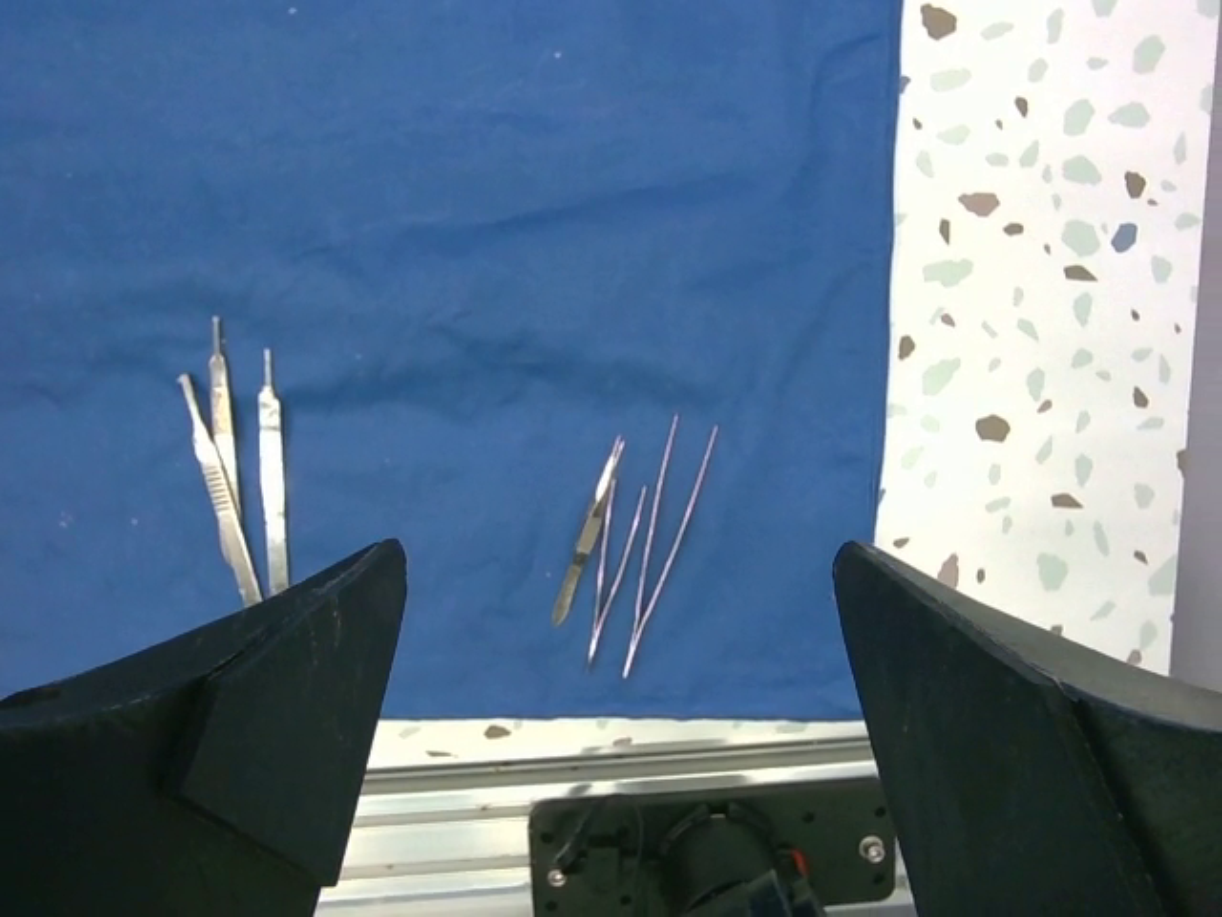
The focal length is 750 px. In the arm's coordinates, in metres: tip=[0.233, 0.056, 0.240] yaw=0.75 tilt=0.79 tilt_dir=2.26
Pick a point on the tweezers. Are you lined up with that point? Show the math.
Tweezers: at (592, 526)
Where the gripper would land if lowered straight down: (596, 468)
Error right in the picture ≈ -0.002 m
Error up in the picture ≈ -0.028 m
Picture right, in the arm's axes = (cos(yaw), sin(yaw)) = (cos(0.75), sin(0.75)) = (0.732, 0.682)
Picture up, in the arm's axes = (-sin(yaw), cos(yaw)) = (-0.682, 0.732)
Move = error right × picture right + error up × picture up = -0.002 × (0.732, 0.682) + (-0.028) × (-0.682, 0.732) = (0.018, -0.022) m
New position = tip + move = (0.233, 0.056) + (0.018, -0.022) = (0.251, 0.034) m
Length of the move = √(0.018² + (-0.022)²) = 0.028 m
Lined up (within 0.02 m)? 0.028 ≥ 0.02, so no
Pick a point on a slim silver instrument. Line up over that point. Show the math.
Slim silver instrument: at (270, 405)
Where the gripper would land if lowered straight down: (596, 468)
Error right in the picture ≈ -0.155 m
Error up in the picture ≈ 0.031 m
Picture right, in the arm's axes = (cos(yaw), sin(yaw)) = (cos(0.75), sin(0.75)) = (0.732, 0.682)
Picture up, in the arm's axes = (-sin(yaw), cos(yaw)) = (-0.682, 0.732)
Move = error right × picture right + error up × picture up = -0.155 × (0.732, 0.682) + 0.031 × (-0.682, 0.732) = (-0.135, -0.083) m
New position = tip + move = (0.233, 0.056) + (-0.135, -0.083) = (0.098, -0.027) m
Length of the move = √((-0.135)² + (-0.083)²) = 0.158 m
Lined up to begin with (within 0.02 m)? 0.158 ≥ 0.02, so no
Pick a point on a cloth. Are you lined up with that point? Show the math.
Cloth: at (516, 234)
Where the gripper would land if lowered straight down: (596, 468)
Error right in the picture ≈ -0.037 m
Error up in the picture ≈ 0.111 m
Picture right, in the arm's axes = (cos(yaw), sin(yaw)) = (cos(0.75), sin(0.75)) = (0.732, 0.682)
Picture up, in the arm's axes = (-sin(yaw), cos(yaw)) = (-0.682, 0.732)
Move = error right × picture right + error up × picture up = -0.037 × (0.732, 0.682) + 0.111 × (-0.682, 0.732) = (-0.103, 0.056) m
New position = tip + move = (0.233, 0.056) + (-0.103, 0.056) = (0.130, 0.112) m
Length of the move = √((-0.103)² + 0.056²) = 0.117 m
Lined up (within 0.02 m)? 0.117 ≥ 0.02, so no
